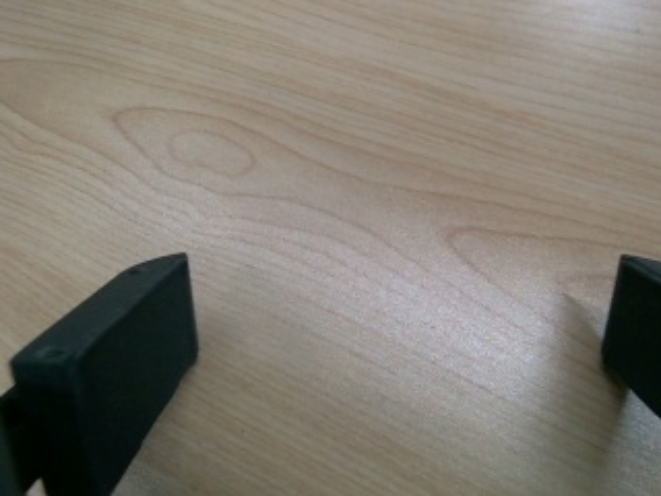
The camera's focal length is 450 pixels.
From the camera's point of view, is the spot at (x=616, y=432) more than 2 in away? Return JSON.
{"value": true}
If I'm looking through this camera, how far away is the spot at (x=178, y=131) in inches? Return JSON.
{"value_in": 5.0}
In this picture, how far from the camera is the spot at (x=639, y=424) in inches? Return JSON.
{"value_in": 3.4}
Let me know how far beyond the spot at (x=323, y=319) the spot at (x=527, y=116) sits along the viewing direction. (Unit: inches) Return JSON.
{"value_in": 0.8}
